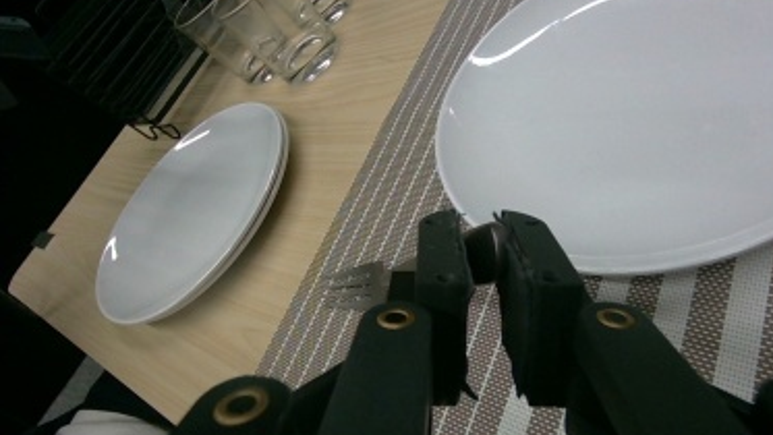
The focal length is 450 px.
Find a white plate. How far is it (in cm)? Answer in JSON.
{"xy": [193, 212], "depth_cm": 38.4}
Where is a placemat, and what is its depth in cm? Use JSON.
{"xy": [767, 315], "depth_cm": 15.5}
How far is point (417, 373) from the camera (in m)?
0.06
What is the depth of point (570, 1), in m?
0.27
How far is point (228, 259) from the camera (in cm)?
29.7
